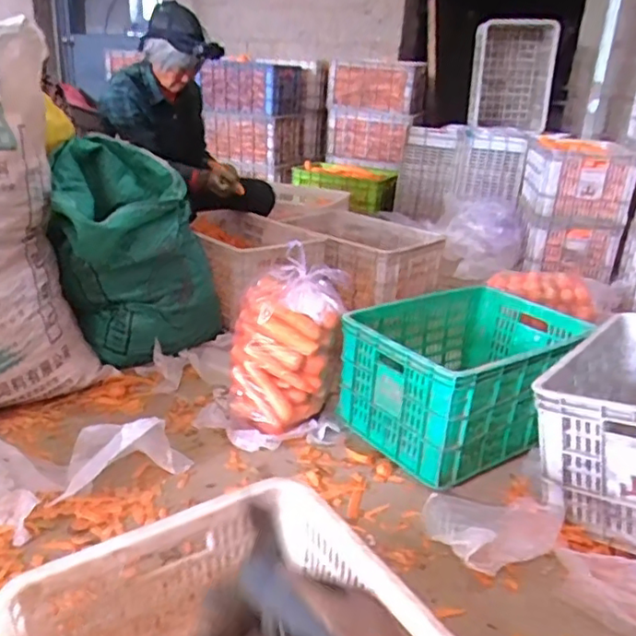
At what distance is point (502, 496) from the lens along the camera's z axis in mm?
1166

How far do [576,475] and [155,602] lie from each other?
0.729 m

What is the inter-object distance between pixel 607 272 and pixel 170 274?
1.677 meters

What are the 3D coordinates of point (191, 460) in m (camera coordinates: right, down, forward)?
(-0.258, 0.290, 1.233)

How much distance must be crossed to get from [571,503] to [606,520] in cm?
6.0

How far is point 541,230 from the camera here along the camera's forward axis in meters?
2.319

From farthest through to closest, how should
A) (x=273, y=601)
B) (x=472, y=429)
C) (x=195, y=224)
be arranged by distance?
(x=195, y=224) > (x=472, y=429) > (x=273, y=601)

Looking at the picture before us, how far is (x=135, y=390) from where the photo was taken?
146.8cm

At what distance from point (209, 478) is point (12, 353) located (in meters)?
0.519

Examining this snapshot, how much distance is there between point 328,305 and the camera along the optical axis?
52.69 inches

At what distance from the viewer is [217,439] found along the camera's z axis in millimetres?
1306

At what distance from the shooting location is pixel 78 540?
1.014m

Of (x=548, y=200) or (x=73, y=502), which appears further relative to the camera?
(x=548, y=200)

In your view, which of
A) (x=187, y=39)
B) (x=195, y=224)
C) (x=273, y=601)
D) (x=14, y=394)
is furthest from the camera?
(x=195, y=224)

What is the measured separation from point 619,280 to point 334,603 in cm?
224.8

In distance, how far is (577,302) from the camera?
5.565 ft

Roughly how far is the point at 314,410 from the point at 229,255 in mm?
634

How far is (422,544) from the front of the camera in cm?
105.1

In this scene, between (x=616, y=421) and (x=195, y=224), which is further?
(x=195, y=224)

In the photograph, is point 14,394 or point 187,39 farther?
point 187,39

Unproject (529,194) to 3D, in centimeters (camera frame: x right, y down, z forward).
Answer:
(90.9, -53.3, 260.5)

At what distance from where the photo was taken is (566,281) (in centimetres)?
182.6

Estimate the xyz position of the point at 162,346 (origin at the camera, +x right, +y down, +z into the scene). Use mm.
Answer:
(-400, 72, 1562)
